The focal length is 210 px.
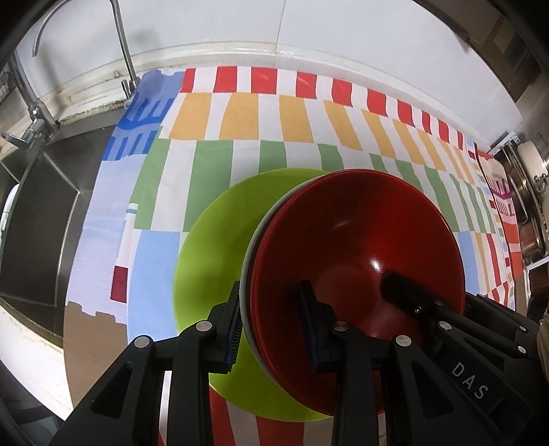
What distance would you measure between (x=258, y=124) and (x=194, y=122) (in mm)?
74

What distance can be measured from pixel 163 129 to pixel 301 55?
24.0 cm

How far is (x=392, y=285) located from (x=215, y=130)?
22.1 cm

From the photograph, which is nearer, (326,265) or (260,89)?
(326,265)

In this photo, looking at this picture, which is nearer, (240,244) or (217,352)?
(217,352)

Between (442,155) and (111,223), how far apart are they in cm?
49.3

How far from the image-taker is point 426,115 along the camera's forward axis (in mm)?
284

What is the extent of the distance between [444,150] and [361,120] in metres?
0.203

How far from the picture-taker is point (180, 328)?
0.116m

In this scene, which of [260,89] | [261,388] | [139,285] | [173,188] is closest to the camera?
[261,388]

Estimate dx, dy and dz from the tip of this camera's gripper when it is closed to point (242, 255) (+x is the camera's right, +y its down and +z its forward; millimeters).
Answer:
(-21, -19, 18)

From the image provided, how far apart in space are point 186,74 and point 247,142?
0.174 meters

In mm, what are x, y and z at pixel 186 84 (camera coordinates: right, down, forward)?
(-124, -213, 229)

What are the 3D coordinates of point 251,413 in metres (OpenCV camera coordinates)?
(-0.016, 0.138, 0.117)

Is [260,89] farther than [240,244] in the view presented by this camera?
Yes

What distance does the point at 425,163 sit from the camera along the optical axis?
9.67 inches

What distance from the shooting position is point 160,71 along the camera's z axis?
0.222m

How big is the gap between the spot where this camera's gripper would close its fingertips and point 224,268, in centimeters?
3.6

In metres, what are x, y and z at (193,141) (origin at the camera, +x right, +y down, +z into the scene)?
(-0.083, -0.097, 0.196)

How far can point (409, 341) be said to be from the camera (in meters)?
0.061

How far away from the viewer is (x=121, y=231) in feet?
0.491

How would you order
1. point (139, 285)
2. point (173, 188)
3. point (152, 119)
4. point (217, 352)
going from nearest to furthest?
point (217, 352)
point (139, 285)
point (173, 188)
point (152, 119)

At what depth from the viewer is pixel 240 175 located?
0.188 m

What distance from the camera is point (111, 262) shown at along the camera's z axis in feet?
0.463

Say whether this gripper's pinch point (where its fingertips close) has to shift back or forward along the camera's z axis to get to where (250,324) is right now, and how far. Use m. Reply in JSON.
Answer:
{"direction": "back", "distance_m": 0.051}

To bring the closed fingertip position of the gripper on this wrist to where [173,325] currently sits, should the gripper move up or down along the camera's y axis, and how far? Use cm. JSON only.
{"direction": "down", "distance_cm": 3.4}

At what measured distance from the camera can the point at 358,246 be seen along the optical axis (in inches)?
5.21
